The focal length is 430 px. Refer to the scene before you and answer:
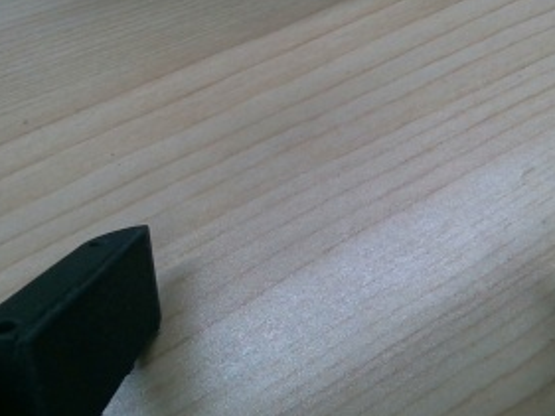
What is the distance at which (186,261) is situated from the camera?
10.7 cm

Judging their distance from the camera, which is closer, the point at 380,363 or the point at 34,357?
the point at 34,357

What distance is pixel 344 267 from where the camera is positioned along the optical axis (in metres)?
0.101

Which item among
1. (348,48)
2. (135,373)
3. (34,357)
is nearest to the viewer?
(34,357)

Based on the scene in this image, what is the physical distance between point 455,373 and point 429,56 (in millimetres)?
91

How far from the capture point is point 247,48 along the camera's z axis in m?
0.134

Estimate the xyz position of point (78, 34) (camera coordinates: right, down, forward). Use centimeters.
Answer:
(-6.2, -5.5, 14.2)

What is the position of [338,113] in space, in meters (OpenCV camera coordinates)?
(0.017, -0.027, 0.120)

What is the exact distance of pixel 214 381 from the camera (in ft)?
0.302

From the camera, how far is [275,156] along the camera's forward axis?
0.375 feet

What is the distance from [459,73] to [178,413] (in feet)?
0.380

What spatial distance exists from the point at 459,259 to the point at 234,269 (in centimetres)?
5.4

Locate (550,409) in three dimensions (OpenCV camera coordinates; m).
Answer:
(0.056, 0.041, 0.081)

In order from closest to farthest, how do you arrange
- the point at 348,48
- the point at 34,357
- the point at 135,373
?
the point at 34,357 → the point at 135,373 → the point at 348,48

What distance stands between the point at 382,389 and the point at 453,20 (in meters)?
0.115

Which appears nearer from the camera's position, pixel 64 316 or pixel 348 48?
pixel 64 316

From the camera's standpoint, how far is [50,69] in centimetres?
13.5

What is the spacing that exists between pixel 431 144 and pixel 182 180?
2.62 inches

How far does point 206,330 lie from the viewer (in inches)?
3.86

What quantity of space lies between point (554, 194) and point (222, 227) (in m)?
0.086

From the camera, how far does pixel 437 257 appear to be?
0.100 metres

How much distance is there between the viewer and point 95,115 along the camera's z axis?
12.6cm

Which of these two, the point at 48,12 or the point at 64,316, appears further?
the point at 48,12
